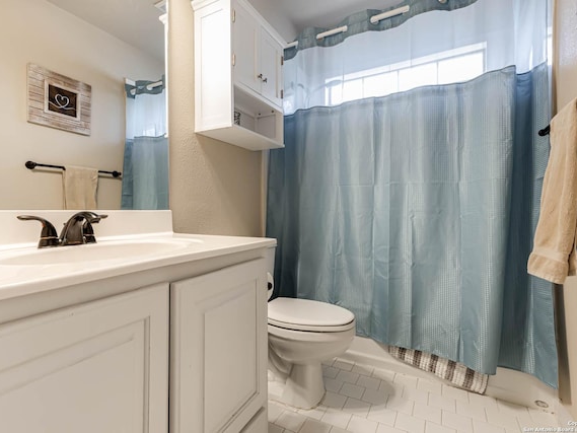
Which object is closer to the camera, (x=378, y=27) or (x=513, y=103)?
(x=513, y=103)

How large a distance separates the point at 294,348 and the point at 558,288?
1188 millimetres

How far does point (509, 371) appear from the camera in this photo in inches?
56.3

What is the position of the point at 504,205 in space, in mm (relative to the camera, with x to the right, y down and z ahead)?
(967, -50, 1322)

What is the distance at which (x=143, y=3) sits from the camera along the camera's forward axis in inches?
46.9

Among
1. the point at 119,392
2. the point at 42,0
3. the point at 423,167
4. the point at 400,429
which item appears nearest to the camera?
the point at 119,392

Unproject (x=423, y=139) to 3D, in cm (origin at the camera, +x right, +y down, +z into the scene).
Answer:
(70, -40, 152)

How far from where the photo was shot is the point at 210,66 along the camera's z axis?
1.32 metres

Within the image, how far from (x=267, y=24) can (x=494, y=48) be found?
1.10 meters

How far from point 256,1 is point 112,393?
78.8 inches

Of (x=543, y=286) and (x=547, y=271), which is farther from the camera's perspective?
(x=543, y=286)

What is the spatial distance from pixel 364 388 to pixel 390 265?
66 cm

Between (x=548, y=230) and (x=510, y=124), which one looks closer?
(x=548, y=230)

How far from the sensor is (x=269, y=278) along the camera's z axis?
1.58 meters

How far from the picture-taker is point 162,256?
2.17 feet

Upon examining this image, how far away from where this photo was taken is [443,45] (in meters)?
1.49

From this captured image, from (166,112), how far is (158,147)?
17cm

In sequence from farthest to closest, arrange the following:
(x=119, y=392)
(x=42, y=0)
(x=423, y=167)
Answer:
(x=423, y=167)
(x=42, y=0)
(x=119, y=392)

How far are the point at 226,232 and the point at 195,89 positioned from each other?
73 cm

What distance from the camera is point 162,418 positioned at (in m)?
0.65

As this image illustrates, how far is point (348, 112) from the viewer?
1.72 meters

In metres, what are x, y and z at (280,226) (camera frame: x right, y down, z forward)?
(-0.06, 0.07, 1.95)

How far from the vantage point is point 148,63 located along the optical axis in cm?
118
